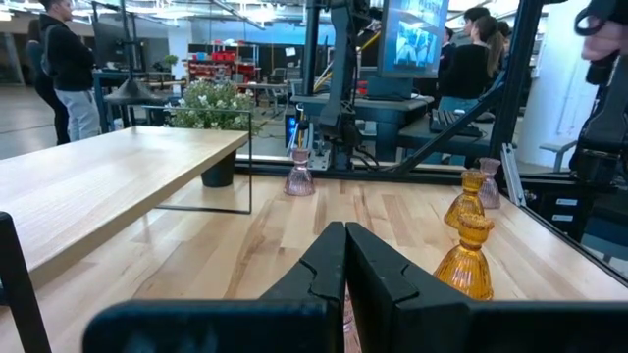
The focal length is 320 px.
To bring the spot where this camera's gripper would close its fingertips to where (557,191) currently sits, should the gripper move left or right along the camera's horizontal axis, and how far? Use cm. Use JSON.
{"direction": "right", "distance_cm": 53.6}

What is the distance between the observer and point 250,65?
3112 millimetres

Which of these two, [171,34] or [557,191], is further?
[171,34]

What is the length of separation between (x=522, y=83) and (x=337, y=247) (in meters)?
0.731

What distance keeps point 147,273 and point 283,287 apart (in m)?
0.332

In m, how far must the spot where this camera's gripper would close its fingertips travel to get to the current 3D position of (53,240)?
0.202

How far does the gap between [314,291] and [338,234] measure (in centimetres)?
3.4

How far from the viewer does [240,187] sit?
53.8cm

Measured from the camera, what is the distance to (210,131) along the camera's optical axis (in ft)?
1.732

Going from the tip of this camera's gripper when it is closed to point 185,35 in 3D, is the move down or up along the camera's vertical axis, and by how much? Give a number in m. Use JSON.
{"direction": "up", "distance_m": 1.424}

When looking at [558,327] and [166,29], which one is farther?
[166,29]

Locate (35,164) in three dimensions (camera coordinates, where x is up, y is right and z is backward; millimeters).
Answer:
(16, -300, -335)

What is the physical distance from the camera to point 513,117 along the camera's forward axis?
667 mm

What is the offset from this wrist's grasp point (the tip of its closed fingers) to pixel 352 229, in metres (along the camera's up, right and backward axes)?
(0.004, 0.001, 0.012)

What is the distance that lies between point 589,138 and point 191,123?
0.859 m

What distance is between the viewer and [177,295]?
0.302 metres

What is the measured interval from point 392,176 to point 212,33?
3.080 meters

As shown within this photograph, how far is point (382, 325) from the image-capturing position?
0.066m

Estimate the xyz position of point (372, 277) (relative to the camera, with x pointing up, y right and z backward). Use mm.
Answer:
(-22, 13, -72)

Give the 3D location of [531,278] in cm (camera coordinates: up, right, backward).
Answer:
(-12.0, 25.8, -37.9)

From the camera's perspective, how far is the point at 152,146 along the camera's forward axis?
423 mm

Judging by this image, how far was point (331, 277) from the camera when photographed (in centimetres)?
6.6

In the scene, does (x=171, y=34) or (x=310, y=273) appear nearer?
(x=310, y=273)

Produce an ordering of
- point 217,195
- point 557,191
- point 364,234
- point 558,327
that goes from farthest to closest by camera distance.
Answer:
point 557,191 > point 217,195 > point 364,234 > point 558,327

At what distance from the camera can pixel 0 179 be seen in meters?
0.290

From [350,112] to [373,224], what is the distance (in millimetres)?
336

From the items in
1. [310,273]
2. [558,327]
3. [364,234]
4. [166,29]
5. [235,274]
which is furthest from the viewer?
[166,29]
